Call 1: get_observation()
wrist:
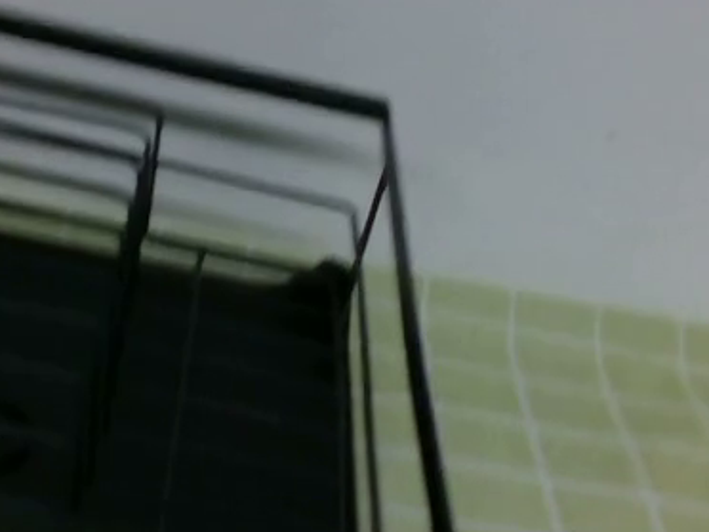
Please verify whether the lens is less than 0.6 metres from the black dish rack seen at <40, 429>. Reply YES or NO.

YES

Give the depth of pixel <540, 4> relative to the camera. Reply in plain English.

0.63 metres or so.

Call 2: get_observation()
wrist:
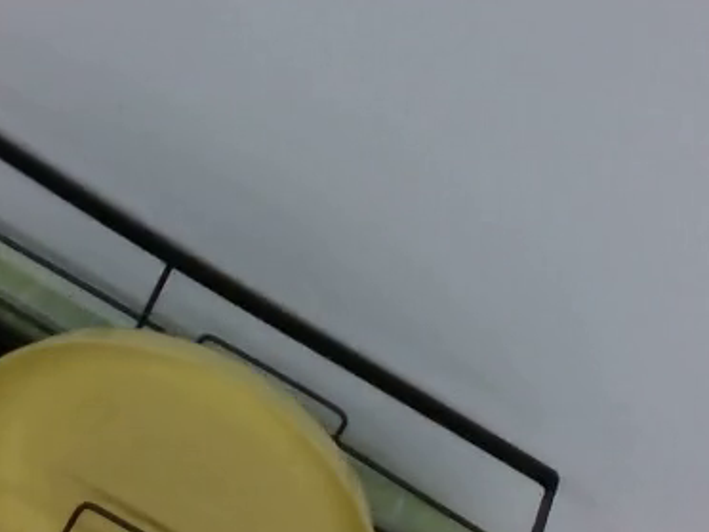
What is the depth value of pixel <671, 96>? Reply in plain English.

I'd say 0.43 metres.

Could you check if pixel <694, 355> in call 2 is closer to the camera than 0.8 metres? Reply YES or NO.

YES

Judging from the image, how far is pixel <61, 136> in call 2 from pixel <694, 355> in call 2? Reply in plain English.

About 0.29 metres.

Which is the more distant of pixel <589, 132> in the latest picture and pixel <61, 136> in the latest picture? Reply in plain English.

Pixel <61, 136> in the latest picture is the more distant one.

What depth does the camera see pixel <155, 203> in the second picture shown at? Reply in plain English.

I'd estimate 0.53 metres.

